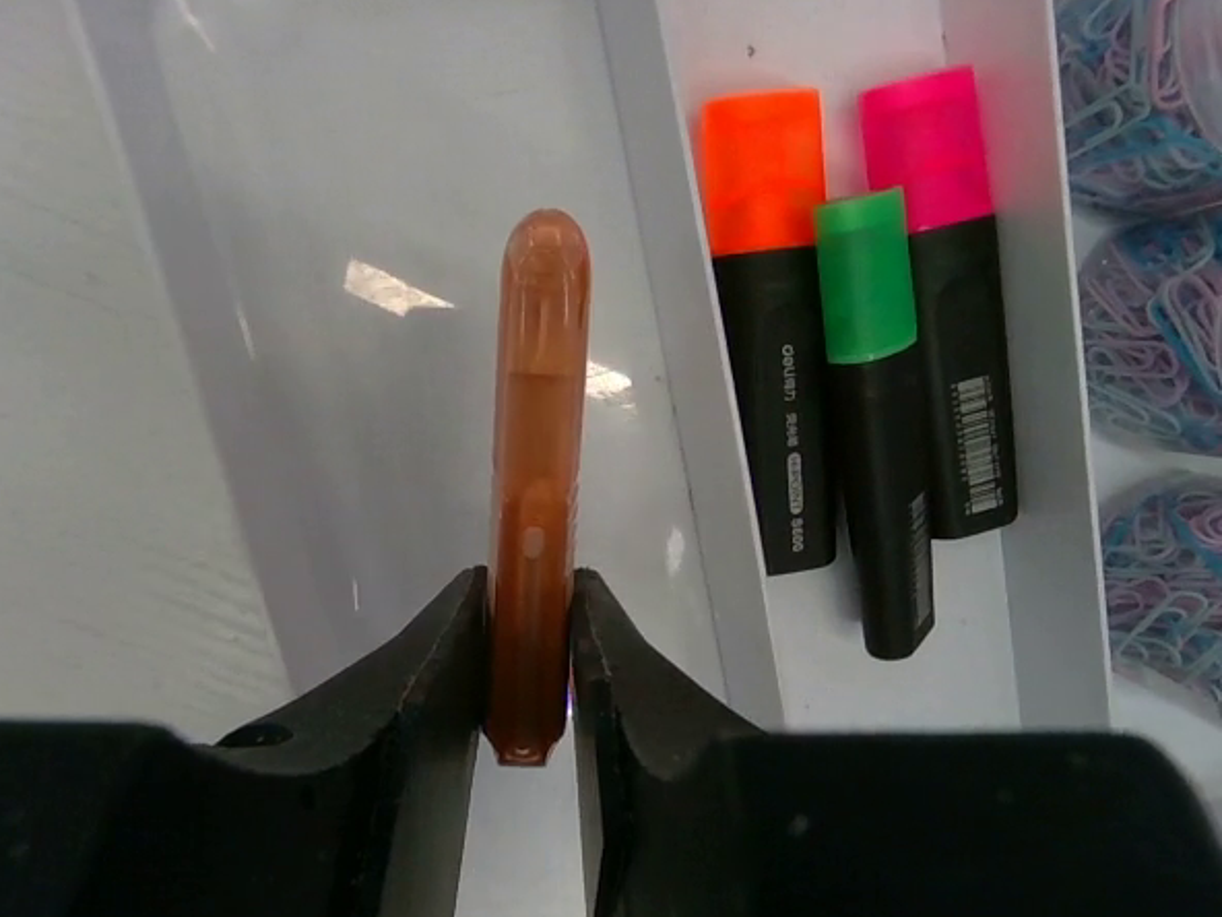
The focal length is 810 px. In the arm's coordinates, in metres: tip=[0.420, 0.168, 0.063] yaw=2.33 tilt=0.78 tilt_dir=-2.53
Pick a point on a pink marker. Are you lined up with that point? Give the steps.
Pink marker: pixel (921, 122)
Where the gripper would land, going straight down: (527, 587)
Error right in the picture ≈ 0.086 m
Error up in the picture ≈ 0.095 m
Picture right, in the arm's axes = (cos(yaw), sin(yaw)) = (cos(2.33), sin(2.33)) = (-0.688, 0.725)
Picture up, in the arm's axes = (-sin(yaw), cos(yaw)) = (-0.725, -0.688)
Move = error right · picture right + error up · picture up = 0.086 · (-0.688, 0.725) + 0.095 · (-0.725, -0.688) = (-0.128, -0.003) m
Target = tip + move = (0.420, 0.168) + (-0.128, -0.003) = (0.292, 0.165) m
Distance to move = √((-0.128)² + (-0.003)²) = 0.128 m
Lined up (within 0.02 m)? 0.128 ≥ 0.02, so no
